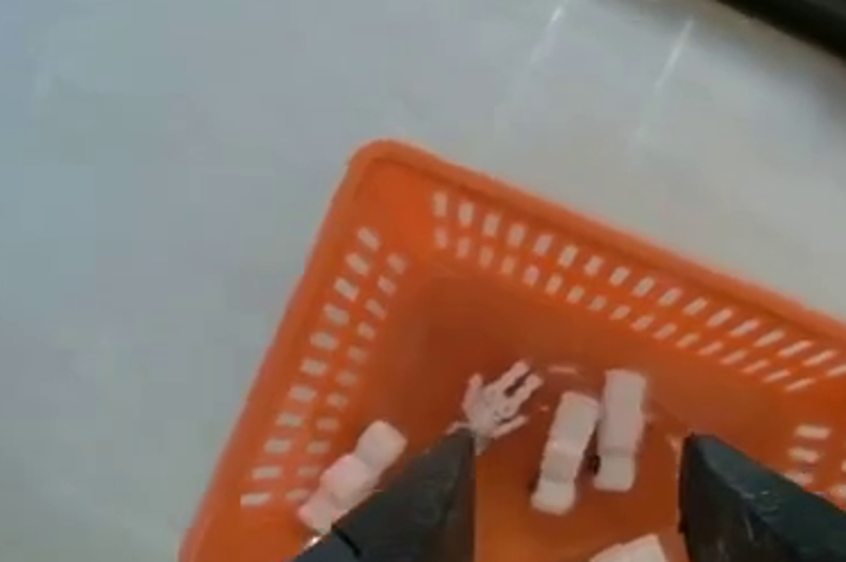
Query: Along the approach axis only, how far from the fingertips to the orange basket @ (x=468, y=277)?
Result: Approx. 12 centimeters
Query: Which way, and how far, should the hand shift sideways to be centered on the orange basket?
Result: Left: 3 centimeters
